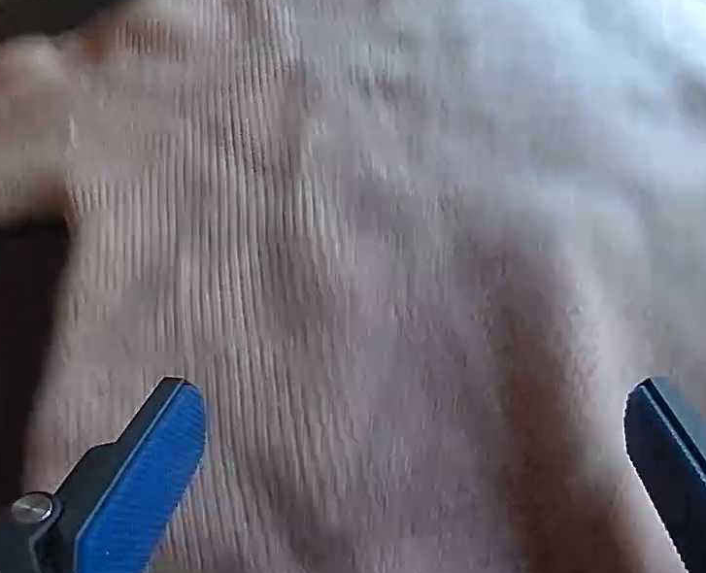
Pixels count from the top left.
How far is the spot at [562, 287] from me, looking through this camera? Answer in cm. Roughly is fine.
About 17 centimetres.
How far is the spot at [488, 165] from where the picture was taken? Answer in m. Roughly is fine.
About 0.21 metres.
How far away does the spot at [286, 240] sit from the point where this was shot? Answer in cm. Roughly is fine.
About 19 centimetres.
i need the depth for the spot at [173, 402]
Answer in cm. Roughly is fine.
About 11 centimetres.
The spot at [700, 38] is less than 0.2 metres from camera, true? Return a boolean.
False
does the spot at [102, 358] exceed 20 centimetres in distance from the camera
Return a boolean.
False
